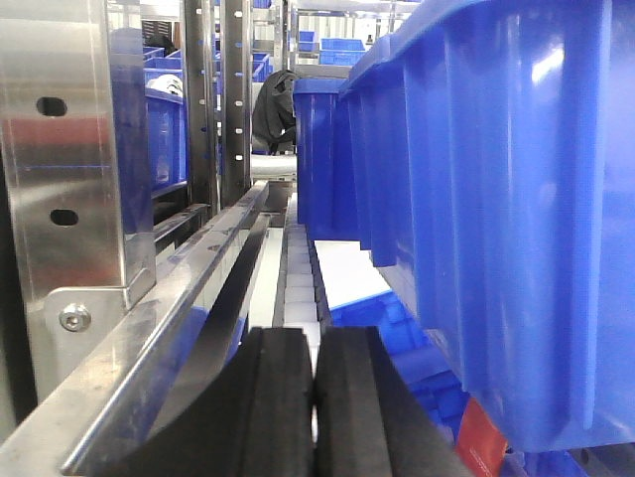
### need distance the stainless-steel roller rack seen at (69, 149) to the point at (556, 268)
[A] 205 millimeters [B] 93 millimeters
A

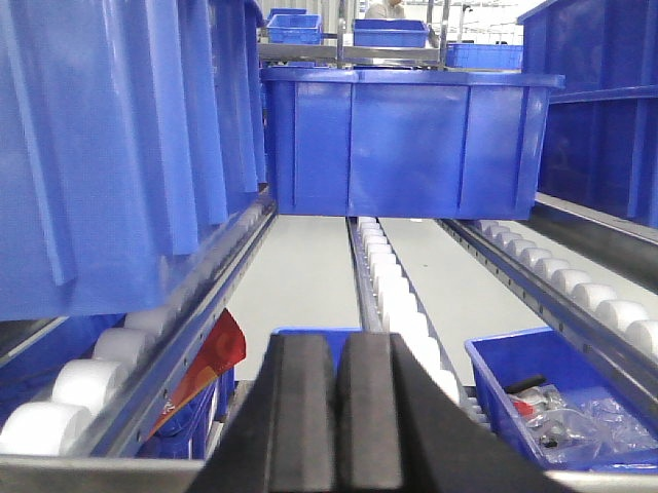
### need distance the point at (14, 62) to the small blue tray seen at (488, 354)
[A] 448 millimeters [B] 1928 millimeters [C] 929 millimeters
C

